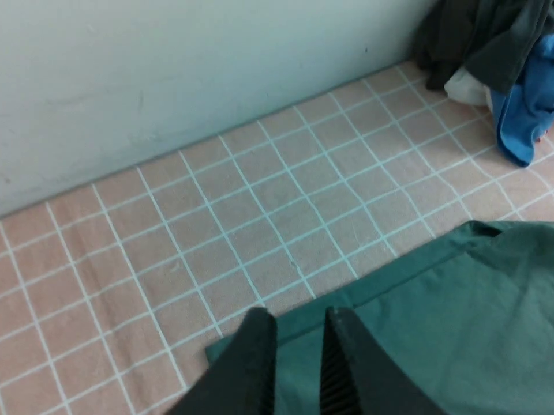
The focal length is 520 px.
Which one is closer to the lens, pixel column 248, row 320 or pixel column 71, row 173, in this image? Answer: pixel column 248, row 320
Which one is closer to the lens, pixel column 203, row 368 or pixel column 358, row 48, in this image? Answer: pixel column 203, row 368
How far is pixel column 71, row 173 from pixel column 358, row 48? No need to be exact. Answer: ~34 centimeters
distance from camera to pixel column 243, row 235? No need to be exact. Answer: ~52 centimeters
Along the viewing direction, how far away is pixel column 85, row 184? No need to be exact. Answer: ~55 centimeters
